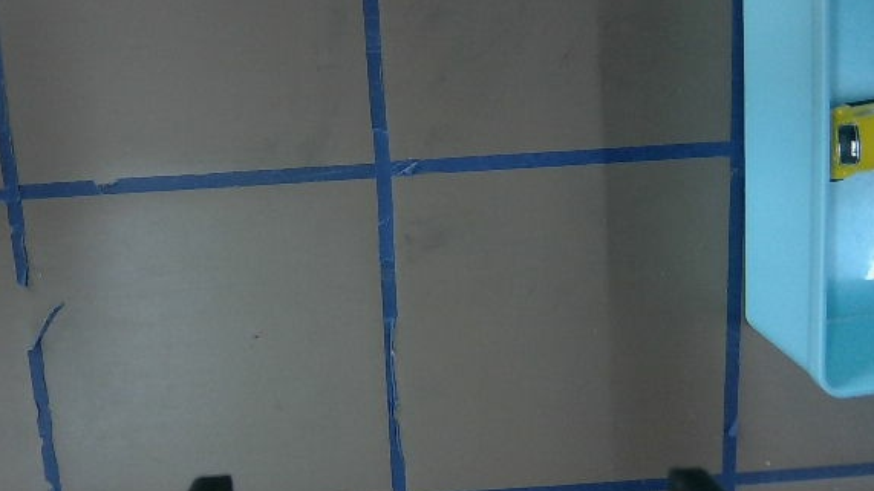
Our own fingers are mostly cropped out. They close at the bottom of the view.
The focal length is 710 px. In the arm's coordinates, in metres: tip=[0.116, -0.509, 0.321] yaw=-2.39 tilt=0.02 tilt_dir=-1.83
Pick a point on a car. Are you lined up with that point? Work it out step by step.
Car: pixel (854, 132)
Going straight down, the gripper lands at: (403, 269)
Offset right in the image ≈ 0.281 m
Offset up in the image ≈ 0.085 m
Image right, in the arm's axes = (cos(yaw), sin(yaw)) = (cos(-2.39), sin(-2.39)) = (-0.731, -0.683)
Image up, in the arm's axes = (-sin(yaw), cos(yaw)) = (0.683, -0.731)
Move = offset right * image right + offset up * image up = 0.281 * (-0.731, -0.683) + 0.085 * (0.683, -0.731) = (-0.147, -0.254) m
Target = tip + move = (0.116, -0.509) + (-0.147, -0.254) = (-0.031, -0.763) m
Distance to move = sqrt((-0.147)^2 + (-0.254)^2) = 0.293 m
Lined up (within 0.02 m)? 0.293 >= 0.02, so no
